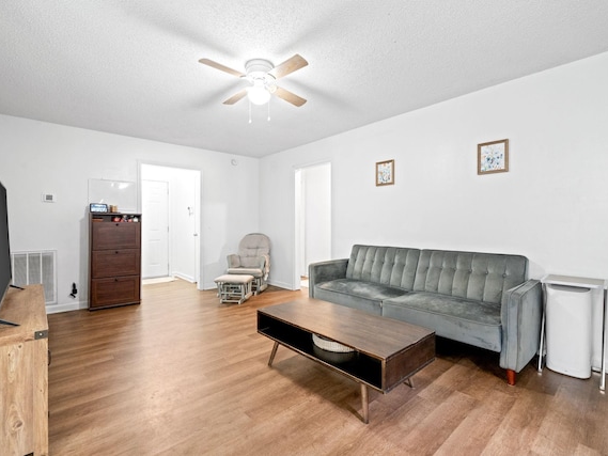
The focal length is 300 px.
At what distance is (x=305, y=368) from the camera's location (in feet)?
7.91

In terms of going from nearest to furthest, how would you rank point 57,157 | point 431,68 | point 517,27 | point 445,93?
1. point 517,27
2. point 431,68
3. point 445,93
4. point 57,157

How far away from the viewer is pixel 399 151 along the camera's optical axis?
374 cm

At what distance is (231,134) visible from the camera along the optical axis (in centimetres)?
439

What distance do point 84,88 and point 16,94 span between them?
0.83 meters

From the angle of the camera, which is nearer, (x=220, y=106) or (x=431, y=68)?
(x=431, y=68)

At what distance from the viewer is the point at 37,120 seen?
3.77 m

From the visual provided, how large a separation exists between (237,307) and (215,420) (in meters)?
2.43

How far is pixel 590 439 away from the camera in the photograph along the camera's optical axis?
166cm

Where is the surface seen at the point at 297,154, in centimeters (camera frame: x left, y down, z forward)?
(12, -126, 517)

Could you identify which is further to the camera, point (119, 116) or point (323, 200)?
point (323, 200)

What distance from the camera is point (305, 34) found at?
2.08 meters

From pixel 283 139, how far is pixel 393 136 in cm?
172

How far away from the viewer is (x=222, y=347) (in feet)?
9.17

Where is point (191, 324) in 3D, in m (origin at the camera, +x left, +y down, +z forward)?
(1.29, 1.10, 3.43)

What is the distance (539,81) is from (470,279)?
184cm

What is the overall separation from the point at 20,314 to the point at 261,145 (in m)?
4.01

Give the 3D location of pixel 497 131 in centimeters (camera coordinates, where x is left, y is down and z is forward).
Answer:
(-186, -92, 295)

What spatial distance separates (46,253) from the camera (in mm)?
3865

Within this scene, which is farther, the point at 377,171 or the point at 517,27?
the point at 377,171

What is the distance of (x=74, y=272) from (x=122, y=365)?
240cm

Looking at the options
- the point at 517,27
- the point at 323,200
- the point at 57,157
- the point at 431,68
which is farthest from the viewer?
the point at 323,200

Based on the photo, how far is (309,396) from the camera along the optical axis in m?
2.03
